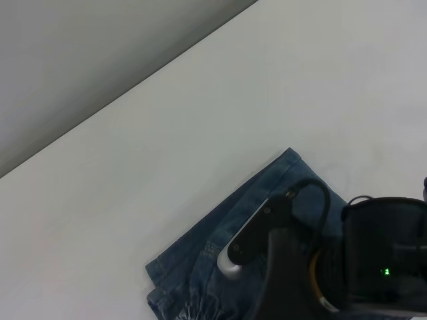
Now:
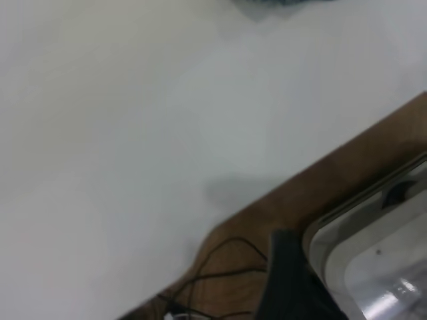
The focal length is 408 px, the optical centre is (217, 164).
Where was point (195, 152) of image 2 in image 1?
out of view
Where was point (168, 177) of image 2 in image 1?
out of view
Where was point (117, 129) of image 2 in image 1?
out of view
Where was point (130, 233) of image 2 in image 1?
out of view
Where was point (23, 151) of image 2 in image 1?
out of view
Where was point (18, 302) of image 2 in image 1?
out of view
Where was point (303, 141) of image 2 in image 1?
out of view
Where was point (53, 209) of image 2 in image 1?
out of view
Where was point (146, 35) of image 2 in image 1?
out of view
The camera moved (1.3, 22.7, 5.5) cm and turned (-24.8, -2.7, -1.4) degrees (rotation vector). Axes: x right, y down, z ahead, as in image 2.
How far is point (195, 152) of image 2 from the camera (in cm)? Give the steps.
Match in image 1: out of view, so can't triangulate
Estimated depth: about 44.2 cm
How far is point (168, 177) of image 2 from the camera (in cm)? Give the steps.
Match in image 1: out of view, so can't triangulate
Estimated depth: about 44.6 cm
